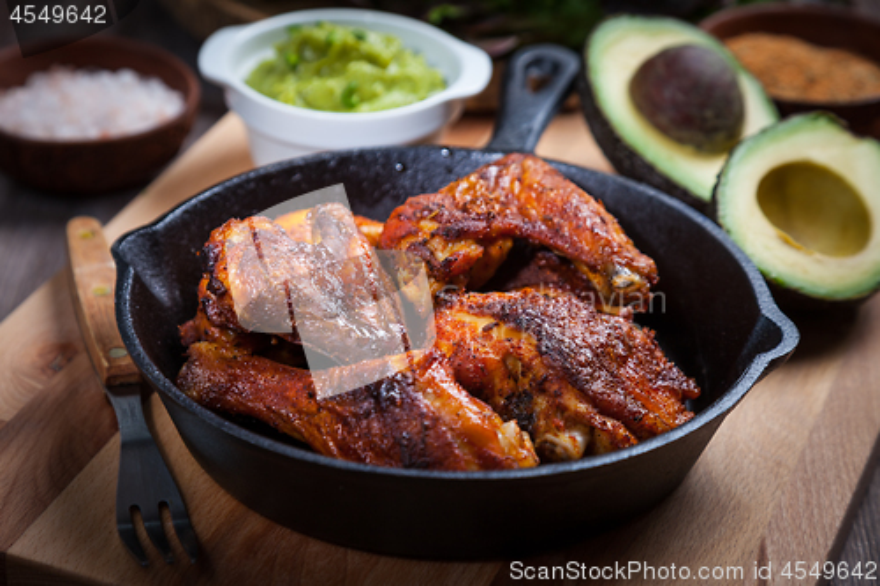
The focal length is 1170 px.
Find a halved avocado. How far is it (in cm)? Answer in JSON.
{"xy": [634, 127], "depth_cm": 48.5}
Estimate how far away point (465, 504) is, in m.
0.32
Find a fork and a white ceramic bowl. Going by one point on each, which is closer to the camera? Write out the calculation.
Fork: pixel (127, 400), depth ≈ 38.5 cm
White ceramic bowl: pixel (322, 125), depth ≈ 48.0 cm
Comparison: 38.5 < 48.0
Closer to the camera: fork
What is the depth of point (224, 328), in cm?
35.4
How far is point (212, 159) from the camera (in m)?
0.54
